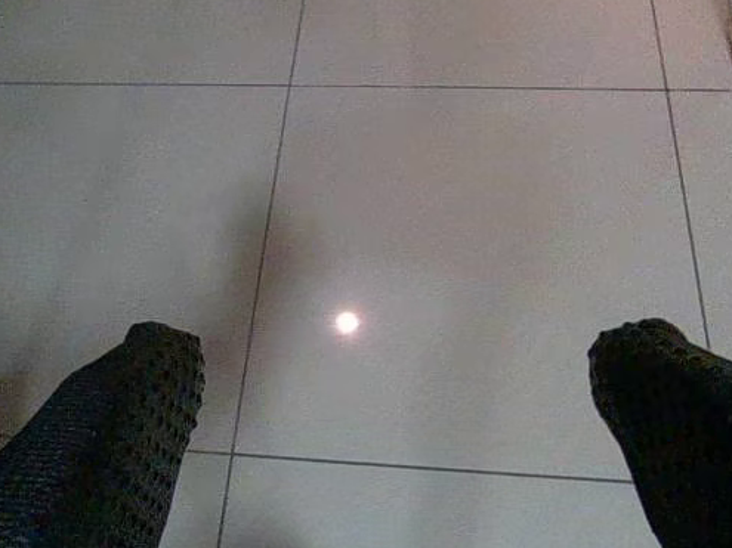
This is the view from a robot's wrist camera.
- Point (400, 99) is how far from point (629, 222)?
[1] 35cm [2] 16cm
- [1] 35cm
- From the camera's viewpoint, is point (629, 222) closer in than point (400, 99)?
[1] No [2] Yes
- [2] Yes
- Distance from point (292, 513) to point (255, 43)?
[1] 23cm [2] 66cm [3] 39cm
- [2] 66cm
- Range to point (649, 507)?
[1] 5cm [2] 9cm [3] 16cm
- [2] 9cm
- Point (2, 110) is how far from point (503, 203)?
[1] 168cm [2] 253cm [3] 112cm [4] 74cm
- [4] 74cm
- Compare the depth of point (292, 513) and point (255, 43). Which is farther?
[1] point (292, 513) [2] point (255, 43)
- [2] point (255, 43)
